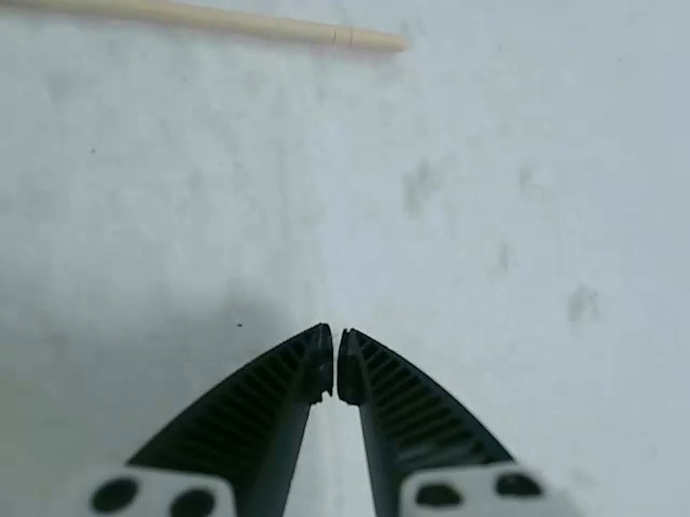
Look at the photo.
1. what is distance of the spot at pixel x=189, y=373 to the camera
13.5cm
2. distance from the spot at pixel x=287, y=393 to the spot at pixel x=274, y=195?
6.9cm
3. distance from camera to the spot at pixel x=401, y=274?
16.1cm
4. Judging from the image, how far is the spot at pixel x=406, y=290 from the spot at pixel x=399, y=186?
3.5cm
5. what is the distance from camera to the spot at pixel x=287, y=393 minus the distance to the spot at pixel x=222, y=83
-4.7cm
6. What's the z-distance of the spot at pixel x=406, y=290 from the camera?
16.1cm
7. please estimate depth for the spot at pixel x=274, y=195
15.0cm
